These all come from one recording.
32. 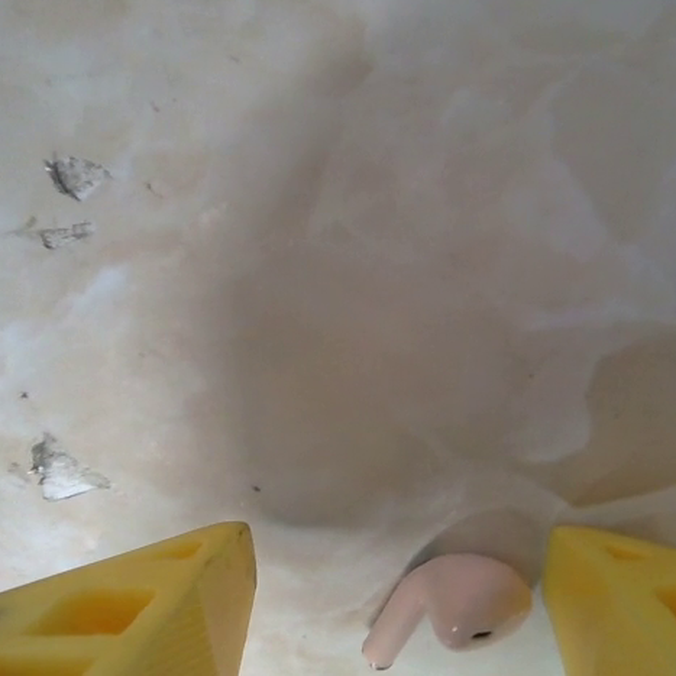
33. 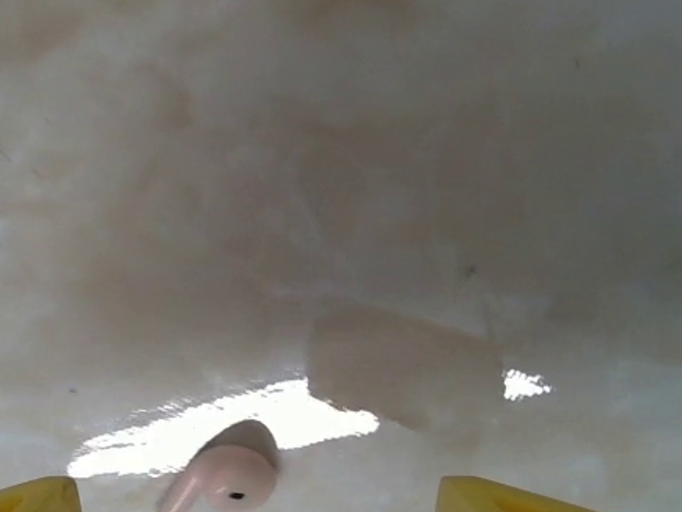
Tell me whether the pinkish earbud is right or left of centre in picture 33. Left
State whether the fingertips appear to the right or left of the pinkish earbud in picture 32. Left
